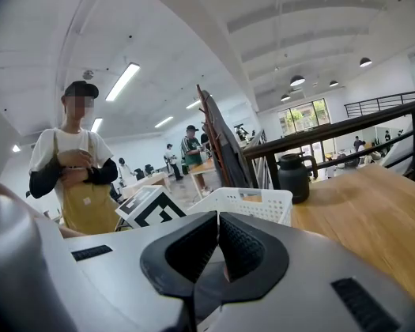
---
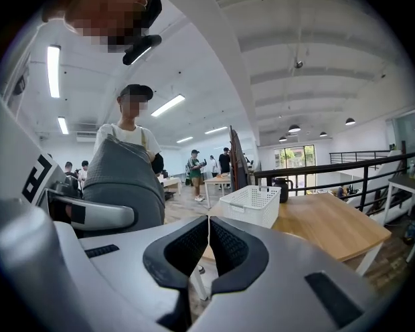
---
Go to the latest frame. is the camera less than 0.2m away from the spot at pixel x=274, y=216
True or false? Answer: False.
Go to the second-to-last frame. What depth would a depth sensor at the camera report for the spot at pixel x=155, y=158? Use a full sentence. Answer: Along the camera's viewing axis, the spot at pixel x=155, y=158 is 5.51m out.
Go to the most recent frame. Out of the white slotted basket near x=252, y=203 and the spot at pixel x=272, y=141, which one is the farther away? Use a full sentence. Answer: For the white slotted basket near x=252, y=203 versus the spot at pixel x=272, y=141, the deeper object is the spot at pixel x=272, y=141.
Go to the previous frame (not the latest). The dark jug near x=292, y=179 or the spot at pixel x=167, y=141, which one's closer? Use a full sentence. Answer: Checking the spot at pixel x=167, y=141 against the dark jug near x=292, y=179, the one with less depth is the dark jug near x=292, y=179.
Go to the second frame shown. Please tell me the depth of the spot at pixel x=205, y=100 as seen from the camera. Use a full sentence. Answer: Seen from the camera, the spot at pixel x=205, y=100 lies at a depth of 3.39m.
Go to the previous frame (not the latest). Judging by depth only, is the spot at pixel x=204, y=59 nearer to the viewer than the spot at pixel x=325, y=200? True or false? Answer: False.
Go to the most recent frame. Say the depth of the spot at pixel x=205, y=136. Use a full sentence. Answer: Seen from the camera, the spot at pixel x=205, y=136 lies at a depth of 5.85m.
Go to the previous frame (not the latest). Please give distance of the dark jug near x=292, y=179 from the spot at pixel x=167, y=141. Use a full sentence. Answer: The vector from the dark jug near x=292, y=179 to the spot at pixel x=167, y=141 has a length of 5.97m.
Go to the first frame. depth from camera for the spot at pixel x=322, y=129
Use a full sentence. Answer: Looking through the camera, the spot at pixel x=322, y=129 is about 0.50m away.
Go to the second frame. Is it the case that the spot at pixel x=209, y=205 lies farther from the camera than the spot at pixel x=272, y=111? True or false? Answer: False.
